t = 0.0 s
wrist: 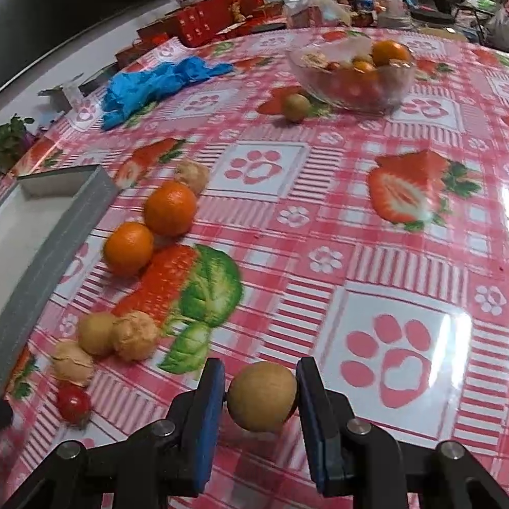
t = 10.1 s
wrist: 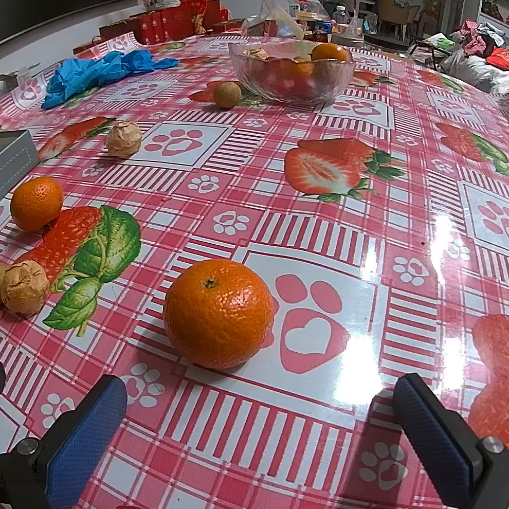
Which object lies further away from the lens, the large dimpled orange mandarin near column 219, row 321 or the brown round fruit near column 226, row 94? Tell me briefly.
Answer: It's the brown round fruit.
